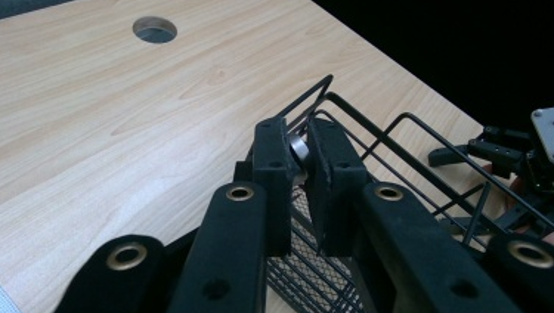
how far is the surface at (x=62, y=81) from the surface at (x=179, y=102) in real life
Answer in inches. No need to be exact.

My estimate is 4 in.

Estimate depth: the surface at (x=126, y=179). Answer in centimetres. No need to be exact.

About 27 cm.

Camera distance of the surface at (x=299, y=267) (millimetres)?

It's 247 mm away.

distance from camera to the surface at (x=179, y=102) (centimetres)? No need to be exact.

33 cm.

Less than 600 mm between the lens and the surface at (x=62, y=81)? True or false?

true

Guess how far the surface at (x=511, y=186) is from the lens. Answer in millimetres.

The camera is 342 mm from the surface at (x=511, y=186).

